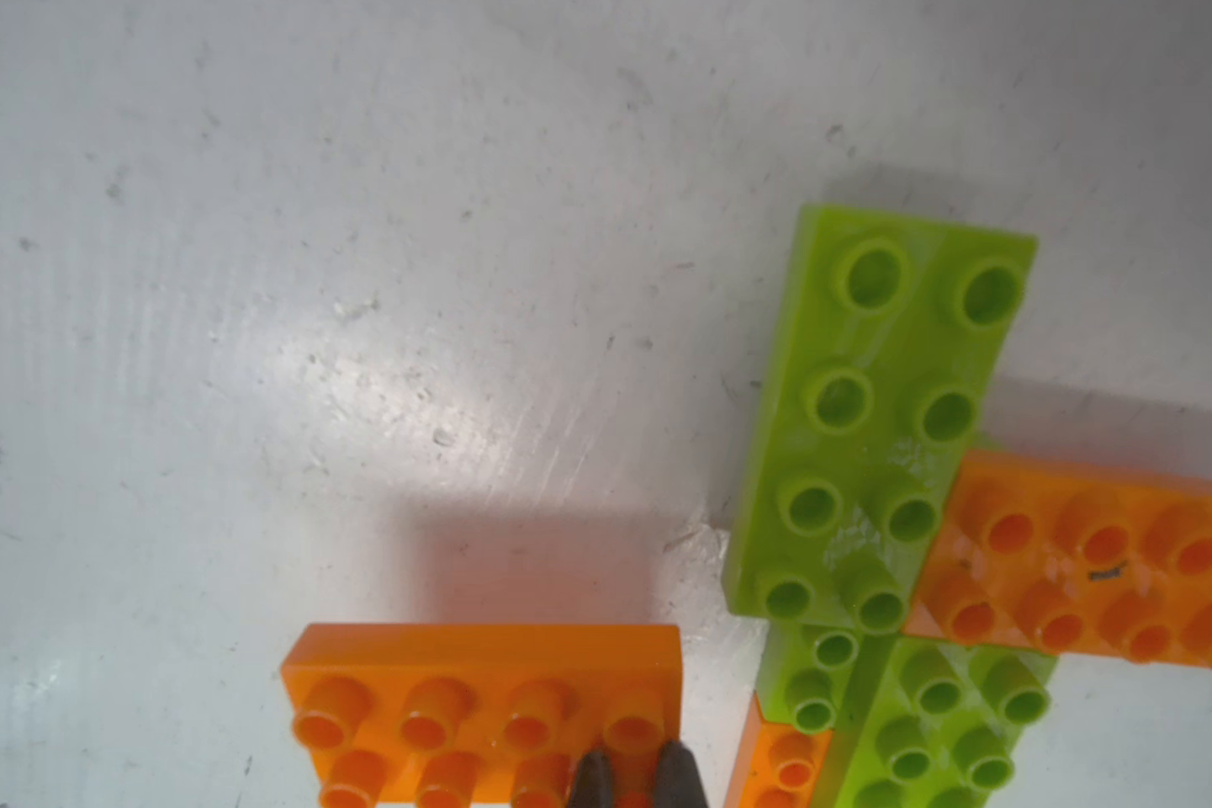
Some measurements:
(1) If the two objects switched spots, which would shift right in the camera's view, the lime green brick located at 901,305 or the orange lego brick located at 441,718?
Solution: the orange lego brick
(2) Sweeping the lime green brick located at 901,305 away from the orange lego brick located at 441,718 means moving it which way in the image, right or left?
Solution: right
